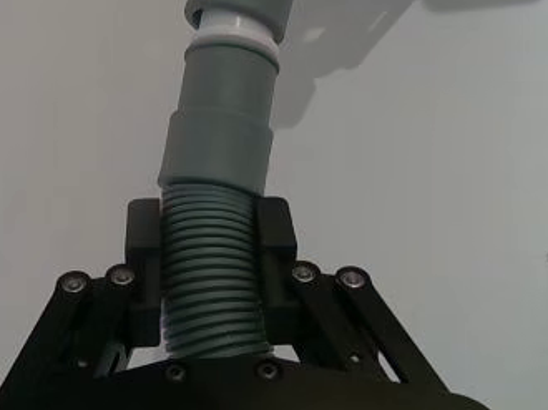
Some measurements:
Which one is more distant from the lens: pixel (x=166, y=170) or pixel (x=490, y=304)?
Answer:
Pixel (x=490, y=304).
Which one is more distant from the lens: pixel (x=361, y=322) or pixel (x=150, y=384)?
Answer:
Pixel (x=361, y=322).
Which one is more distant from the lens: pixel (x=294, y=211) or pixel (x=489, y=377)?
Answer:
Pixel (x=294, y=211).
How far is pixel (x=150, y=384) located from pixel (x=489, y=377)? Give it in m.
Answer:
0.125 m.
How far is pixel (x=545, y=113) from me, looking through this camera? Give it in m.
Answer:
0.225 m.
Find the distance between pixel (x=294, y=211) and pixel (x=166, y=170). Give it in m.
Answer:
0.083 m.
